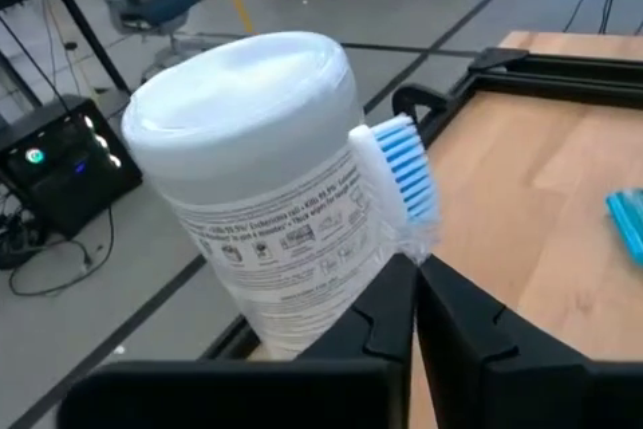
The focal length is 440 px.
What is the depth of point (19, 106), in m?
2.38
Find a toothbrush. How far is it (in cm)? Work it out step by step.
Pixel: (386, 145)
Edge pixels: (378, 125), (418, 224)
Size in the image = √((418 − 378)² + (224 − 125)²) = 107 px
Actual size ≈ 2.6 cm
Distance from the camera = focal length × actual size / size in the image = 440 × 2.6 / 107 = 10.7 cm
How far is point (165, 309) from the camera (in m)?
1.54
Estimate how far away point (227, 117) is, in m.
0.17
